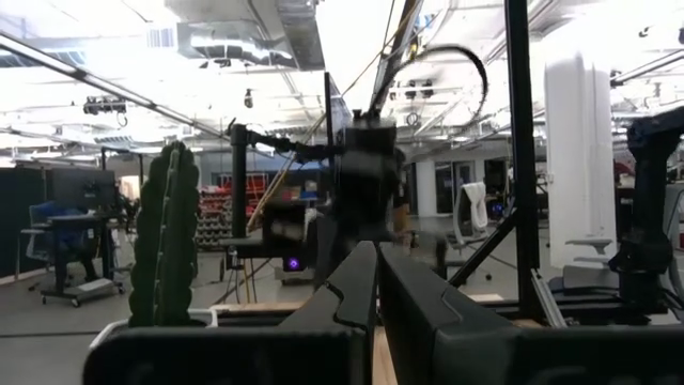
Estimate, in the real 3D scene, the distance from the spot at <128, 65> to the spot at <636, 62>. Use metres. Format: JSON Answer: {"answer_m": 5.92}
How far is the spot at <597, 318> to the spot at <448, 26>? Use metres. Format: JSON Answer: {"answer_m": 3.54}
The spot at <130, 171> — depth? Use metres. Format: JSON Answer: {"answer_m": 4.73}
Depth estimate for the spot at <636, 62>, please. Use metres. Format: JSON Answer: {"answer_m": 4.10}
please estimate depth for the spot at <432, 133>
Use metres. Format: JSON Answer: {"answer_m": 4.71}
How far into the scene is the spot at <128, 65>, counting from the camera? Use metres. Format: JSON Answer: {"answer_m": 3.83}
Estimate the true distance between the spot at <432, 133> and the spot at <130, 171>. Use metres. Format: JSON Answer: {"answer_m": 4.17}
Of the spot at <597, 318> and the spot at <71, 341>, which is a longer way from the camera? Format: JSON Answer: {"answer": "spot at <71, 341>"}
